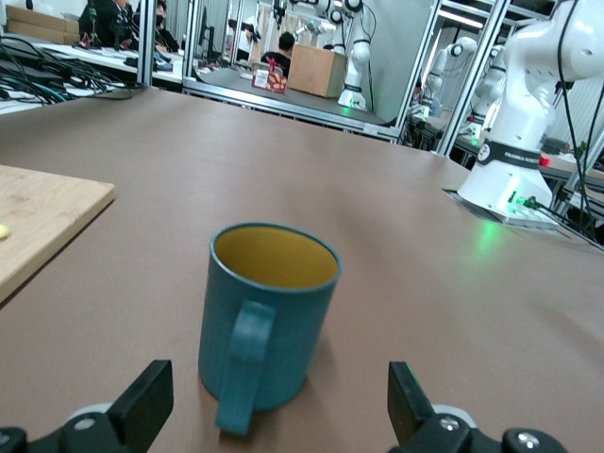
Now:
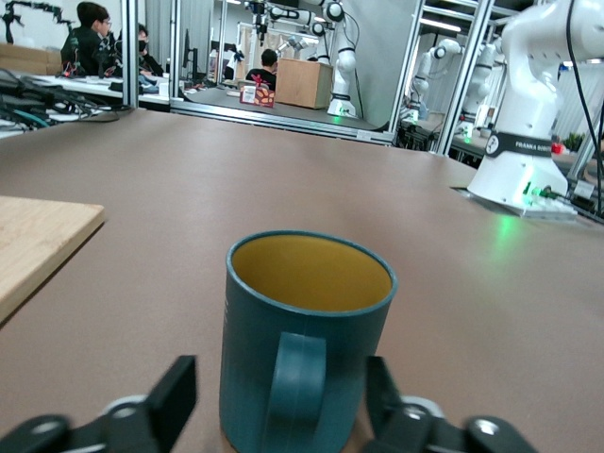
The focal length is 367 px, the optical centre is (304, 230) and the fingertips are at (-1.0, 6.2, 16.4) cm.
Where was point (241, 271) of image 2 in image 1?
[221, 253]
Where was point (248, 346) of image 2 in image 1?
[221, 309]
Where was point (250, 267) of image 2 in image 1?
[230, 251]
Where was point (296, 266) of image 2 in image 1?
[269, 253]
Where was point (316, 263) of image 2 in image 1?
[286, 252]
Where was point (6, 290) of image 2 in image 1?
[32, 252]
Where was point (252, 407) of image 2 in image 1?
[220, 353]
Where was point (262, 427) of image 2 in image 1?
[225, 368]
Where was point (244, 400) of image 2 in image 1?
[216, 349]
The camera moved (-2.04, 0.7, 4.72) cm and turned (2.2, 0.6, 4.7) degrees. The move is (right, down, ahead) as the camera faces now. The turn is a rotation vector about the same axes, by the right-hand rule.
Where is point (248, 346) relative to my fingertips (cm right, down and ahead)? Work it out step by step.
Same point in image 1: (221, 309)
Lens distortion: small
Corrected for the turn = (221, 309) rotated by (-2.2, -0.6, -4.7) degrees = (224, 331)
Shift in x = 224 - 248 = -24 px
Pixels from centre = 224 - 304 = -80 px
Depth = (focal length * move right - pixels from centre * move ahead) / shift = (367 * (-2.04) - (-80) * 4.72) / (-24) = (-748.68 - (-377.6)) / (-24) = -371.08 / (-24) = 15.5 cm
Right of the camera = (x - centre x) * depth / focal length = (248 - 304) * 15.5 / 367 = -2.4 cm
Down from the camera = (y - centre y) * depth / focal length = (346 - 230) * 15.5 / 367 = 4.9 cm
From the fingertips = (right, down, depth) - fingertips = (-2.4, 4.9, 15.5) - (-1.0, 6.2, 16.4) = (-1.4, -1.3, -0.9) cm
If I closed now, would that point be between the fingertips? maybe
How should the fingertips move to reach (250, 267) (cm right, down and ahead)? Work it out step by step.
Same point in image 1: (230, 251)
Lens distortion: small
Corrected for the turn = (230, 251) rotated by (-2.2, -0.6, -4.7) degrees = (228, 271)
Shift in x = 228 - 250 = -22 px
Pixels from centre = 228 - 304 = -76 px
Depth = (focal length * move right - pixels from centre * move ahead) / shift = (367 * (-2.04) - (-76) * 4.72) / (-22) = (-748.68 - (-358.72)) / (-22) = -389.96 / (-22) = 17.7 cm
Right of the camera = (x - centre x) * depth / focal length = (250 - 304) * 17.7 / 367 = -2.6 cm
Down from the camera = (y - centre y) * depth / focal length = (267 - 230) * 17.7 / 367 = 1.8 cm
From the fingertips = (right, down, depth) - fingertips = (-2.6, 1.8, 17.7) - (-1.0, 6.2, 16.4) = (-1.6, -4.4, 1.3) cm
If I closed now, would that point be between the fingertips? no
